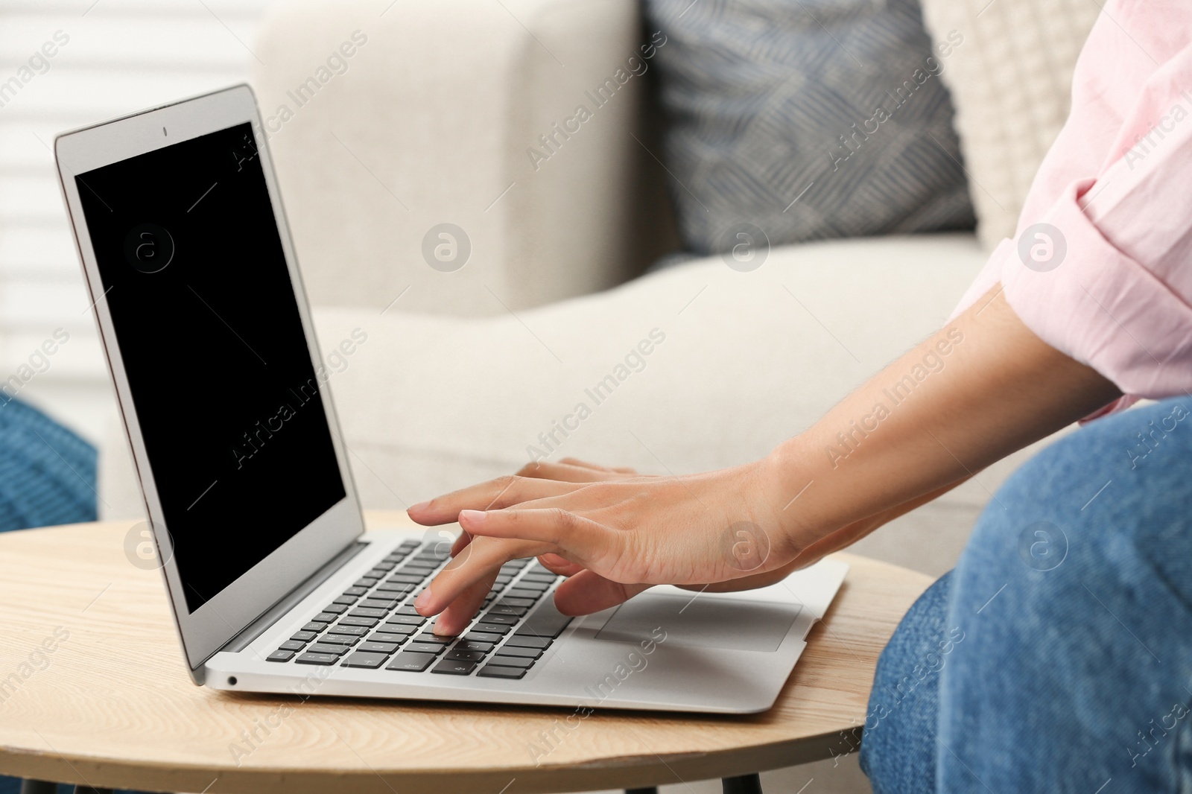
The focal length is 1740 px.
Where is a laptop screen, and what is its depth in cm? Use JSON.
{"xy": [211, 351], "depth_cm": 71.4}
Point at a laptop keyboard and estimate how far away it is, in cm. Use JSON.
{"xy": [413, 638], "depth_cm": 68.3}
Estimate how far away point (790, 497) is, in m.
0.664
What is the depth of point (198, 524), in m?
0.679
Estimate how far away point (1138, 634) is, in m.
0.541
